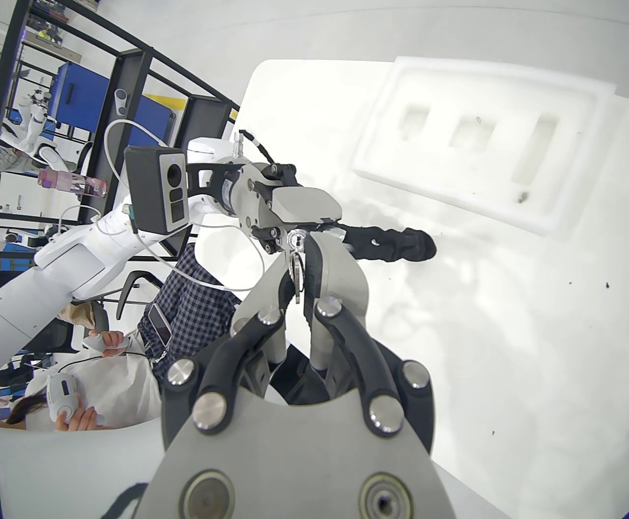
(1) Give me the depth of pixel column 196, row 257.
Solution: 71.8 centimeters
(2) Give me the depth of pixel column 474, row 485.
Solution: 32.3 centimeters
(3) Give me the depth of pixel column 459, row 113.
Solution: 34.7 centimeters
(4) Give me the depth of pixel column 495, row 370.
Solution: 32.7 centimeters
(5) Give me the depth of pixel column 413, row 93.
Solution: 38.3 centimeters
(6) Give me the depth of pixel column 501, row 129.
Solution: 31.7 centimeters
